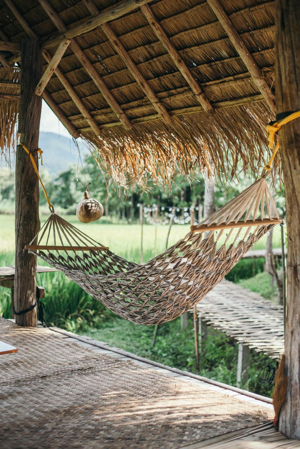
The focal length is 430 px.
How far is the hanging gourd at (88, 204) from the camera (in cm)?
363.5
